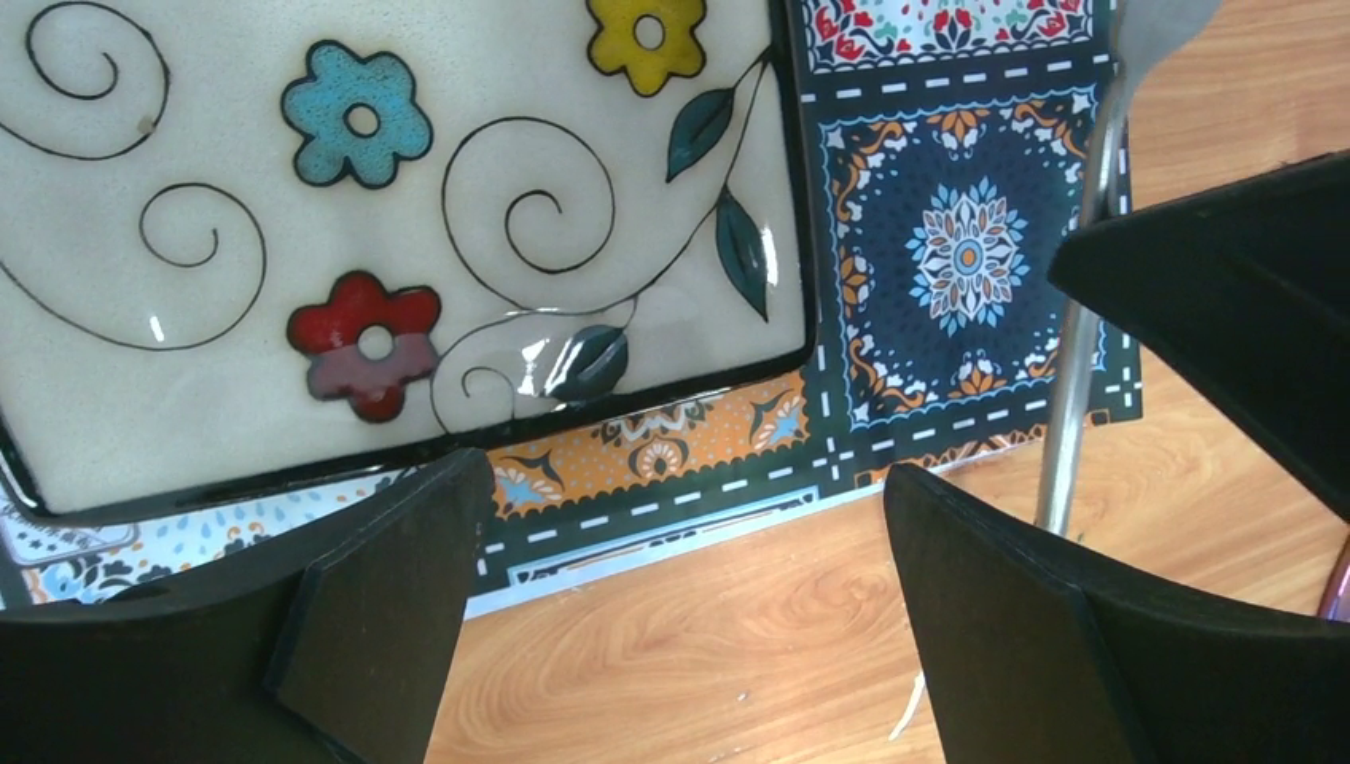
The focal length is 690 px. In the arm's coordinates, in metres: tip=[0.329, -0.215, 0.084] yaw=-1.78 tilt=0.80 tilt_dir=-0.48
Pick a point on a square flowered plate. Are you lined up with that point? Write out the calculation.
Square flowered plate: pixel (400, 229)
Where the gripper would land if it went straight down: (628, 423)
Offset right in the image ≈ -0.064 m
Offset up in the image ≈ 0.055 m
Image right, in the arm's axes = (cos(yaw), sin(yaw)) = (cos(-1.78), sin(-1.78)) = (-0.208, -0.978)
Image up, in the arm's axes = (-sin(yaw), cos(yaw)) = (0.978, -0.208)
Move = offset right × image right + offset up × image up = -0.064 × (-0.208, -0.978) + 0.055 × (0.978, -0.208) = (0.067, 0.051) m
Goal = tip + move = (0.329, -0.215) + (0.067, 0.051) = (0.396, -0.164) m
Length of the move = √(0.067² + 0.051²) = 0.084 m
Lined up (within 0.02 m)? 0.084 ≥ 0.02, so no
